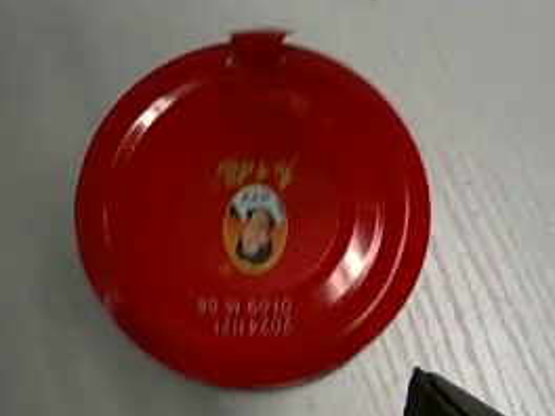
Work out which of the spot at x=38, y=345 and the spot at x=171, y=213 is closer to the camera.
the spot at x=171, y=213
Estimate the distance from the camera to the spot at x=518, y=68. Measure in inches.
11.8 inches
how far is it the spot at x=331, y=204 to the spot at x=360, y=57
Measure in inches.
6.3 inches
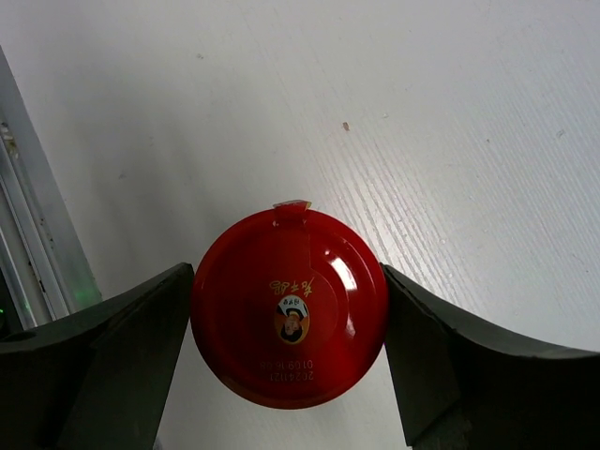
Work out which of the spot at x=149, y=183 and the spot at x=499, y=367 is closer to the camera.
the spot at x=499, y=367
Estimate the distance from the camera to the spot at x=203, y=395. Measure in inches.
9.7 inches
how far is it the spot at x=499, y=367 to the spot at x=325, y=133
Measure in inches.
8.6 inches
